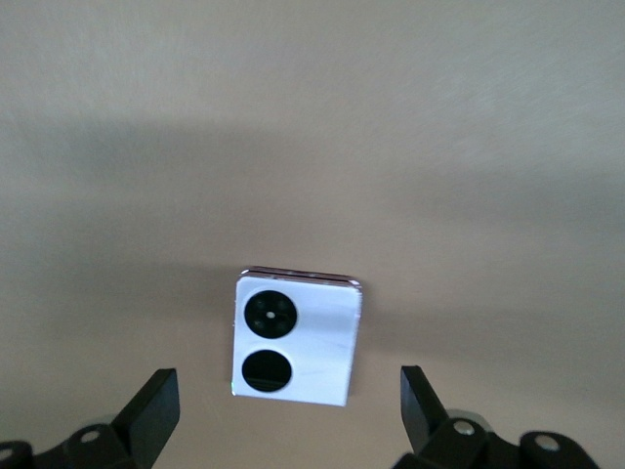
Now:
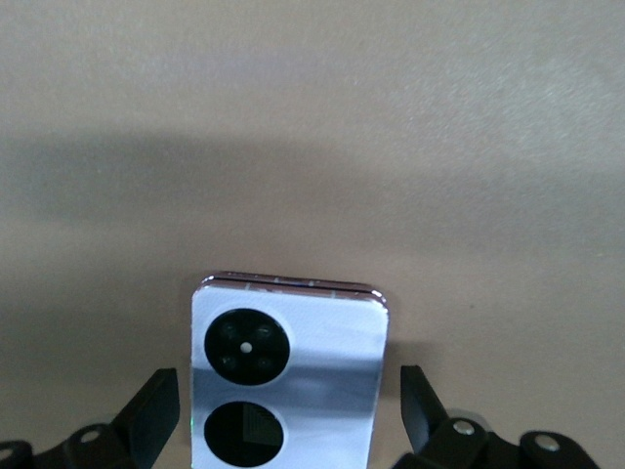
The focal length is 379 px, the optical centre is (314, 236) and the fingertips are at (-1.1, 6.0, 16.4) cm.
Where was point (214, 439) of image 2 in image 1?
[247, 373]
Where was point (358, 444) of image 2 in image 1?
[340, 378]
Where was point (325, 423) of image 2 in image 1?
[320, 364]
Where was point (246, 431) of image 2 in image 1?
[268, 368]
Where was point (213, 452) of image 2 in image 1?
[247, 382]
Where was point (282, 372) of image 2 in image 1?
[293, 330]
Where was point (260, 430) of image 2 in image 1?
[277, 368]
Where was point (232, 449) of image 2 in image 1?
[259, 380]
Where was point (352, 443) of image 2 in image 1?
[336, 377]
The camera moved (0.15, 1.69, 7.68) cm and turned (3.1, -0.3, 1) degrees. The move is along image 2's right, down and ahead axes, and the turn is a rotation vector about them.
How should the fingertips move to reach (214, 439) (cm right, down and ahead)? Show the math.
In image 1: (247, 373)
Lens distortion: small
Corrected for the turn = (247, 373) rotated by (-3.1, 0.3, -1) degrees = (250, 398)
Disparity in y = 398 - 439 = -41 px
Pixels from centre = 398 - 236 = 162 px
Depth = (focal length × move down - pixels from centre × move ahead) / disparity = (379 × 1.69 - 162 × 7.68) / (-41) = (640.51 - 1244.16) / (-41) = -603.65 / (-41) = 14.7 cm
Right of the camera = (x - centre x) × depth / focal length = (214 - 314) × 14.7 / 379 = -3.9 cm
Down from the camera = (y - centre y) × depth / focal length = (439 - 236) × 14.7 / 379 = 7.9 cm
Offset = (right, down, depth) - fingertips = (-3.9, 7.9, 14.7) - (-1.1, 6.0, 16.4) = (-2.8, 1.9, -1.7) cm
Would the fingertips close on that exact spot? maybe
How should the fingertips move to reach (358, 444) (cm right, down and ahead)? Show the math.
In image 1: (340, 378)
Lens distortion: small
Corrected for the turn = (340, 378) rotated by (-3.1, 0.3, -1) degrees = (345, 401)
Disparity in y = 401 - 444 = -43 px
Pixels from centre = 401 - 236 = 165 px
Depth = (focal length × move down - pixels from centre × move ahead) / disparity = (379 × 1.69 - 165 × 7.68) / (-43) = (640.51 - 1267.2) / (-43) = -626.69 / (-43) = 14.6 cm
Right of the camera = (x - centre x) × depth / focal length = (358 - 314) × 14.6 / 379 = 1.7 cm
Down from the camera = (y - centre y) × depth / focal length = (444 - 236) × 14.6 / 379 = 8.0 cm
Offset = (right, down, depth) - fingertips = (1.7, 8.0, 14.6) - (-1.1, 6.0, 16.4) = (2.8, 2.0, -1.8) cm
Would the fingertips close on that exact spot? no
